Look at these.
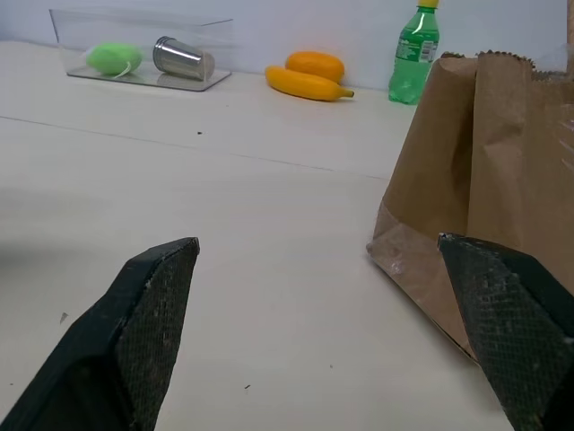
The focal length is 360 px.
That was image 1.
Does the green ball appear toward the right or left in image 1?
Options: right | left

left

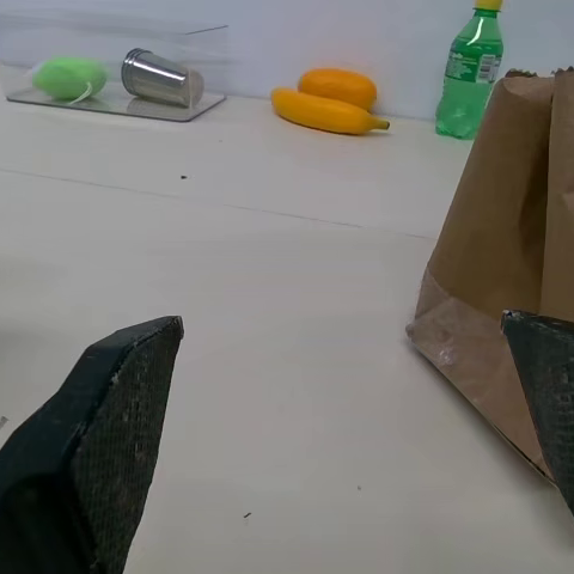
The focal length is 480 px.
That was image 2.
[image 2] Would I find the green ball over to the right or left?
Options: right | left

left

